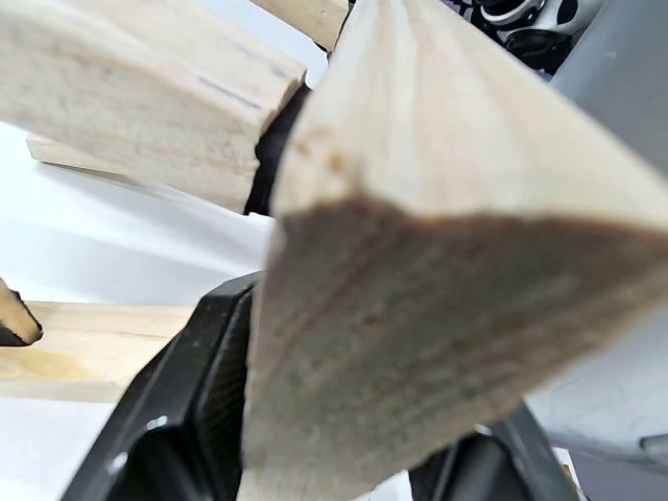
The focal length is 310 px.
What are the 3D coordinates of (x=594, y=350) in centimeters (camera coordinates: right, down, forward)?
(3.9, 1.2, 4.8)

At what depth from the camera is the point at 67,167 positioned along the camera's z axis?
0.213 meters

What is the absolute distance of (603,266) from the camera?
42 mm

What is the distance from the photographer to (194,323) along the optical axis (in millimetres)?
62

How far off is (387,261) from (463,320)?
14 mm

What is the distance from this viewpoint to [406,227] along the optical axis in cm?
4.1

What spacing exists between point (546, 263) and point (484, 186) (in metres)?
0.013

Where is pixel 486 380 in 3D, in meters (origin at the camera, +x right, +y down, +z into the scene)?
(0.025, 0.018, 0.051)

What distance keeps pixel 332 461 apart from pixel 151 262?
0.593 feet

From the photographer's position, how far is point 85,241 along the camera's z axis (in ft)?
0.616

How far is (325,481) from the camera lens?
0.213ft

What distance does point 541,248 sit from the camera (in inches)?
1.64

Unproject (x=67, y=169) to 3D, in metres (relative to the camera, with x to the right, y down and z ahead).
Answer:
(-0.180, -0.066, 0.213)

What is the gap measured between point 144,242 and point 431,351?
0.681ft

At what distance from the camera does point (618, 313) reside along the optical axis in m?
0.045

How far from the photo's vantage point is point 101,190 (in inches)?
8.36

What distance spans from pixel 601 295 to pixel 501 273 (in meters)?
0.015
